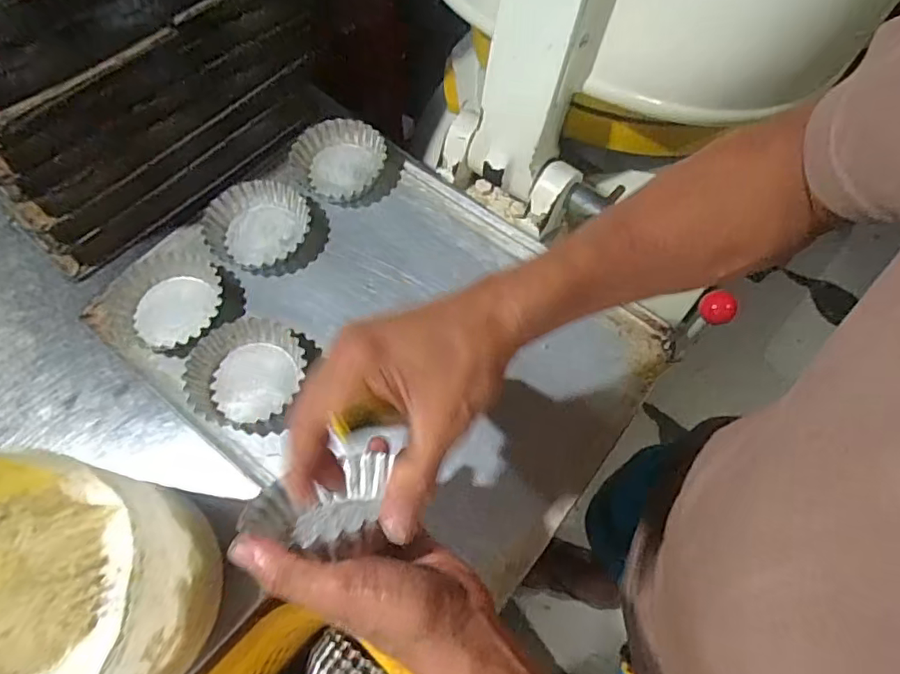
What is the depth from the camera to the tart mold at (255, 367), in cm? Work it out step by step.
Edges: (271, 320), (219, 425)
Actual size across the view ≈ 10.3 cm
Size in pixels = sqrt((271 - 219)^2 + (425 - 320)^2) = 117 px
Focal length ≈ 550 px
Depth = focal length * actual size / size in pixels = 550 * 10.3 / 117 = 48.4 cm
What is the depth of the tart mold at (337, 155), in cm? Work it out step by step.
Edges: (288, 158), (387, 158)
Actual size across the view ≈ 10.6 cm
Size in pixels = 387 - 288 = 99 px
Depth = focal length * actual size / size in pixels = 550 * 10.6 / 99 = 58.9 cm
